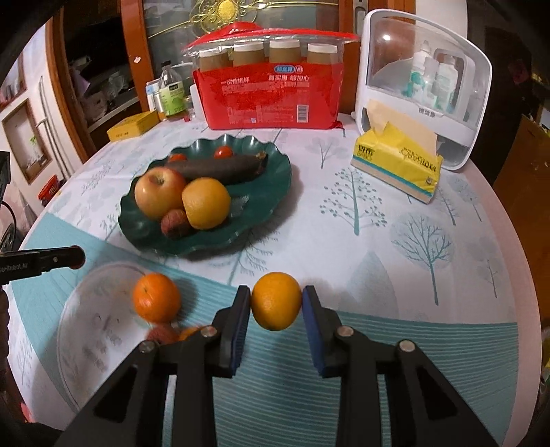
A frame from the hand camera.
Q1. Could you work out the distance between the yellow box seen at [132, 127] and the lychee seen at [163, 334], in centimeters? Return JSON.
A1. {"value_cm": 61.3}

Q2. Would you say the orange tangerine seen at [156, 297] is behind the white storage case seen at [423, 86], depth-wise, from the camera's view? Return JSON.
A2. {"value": false}

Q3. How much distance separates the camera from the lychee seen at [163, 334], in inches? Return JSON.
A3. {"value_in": 5.2}

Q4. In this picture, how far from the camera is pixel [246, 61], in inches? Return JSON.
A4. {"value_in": 10.8}

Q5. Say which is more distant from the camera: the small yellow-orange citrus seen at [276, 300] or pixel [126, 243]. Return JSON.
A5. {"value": "pixel [126, 243]"}

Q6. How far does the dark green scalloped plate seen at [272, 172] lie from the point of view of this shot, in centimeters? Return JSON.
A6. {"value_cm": 27.4}

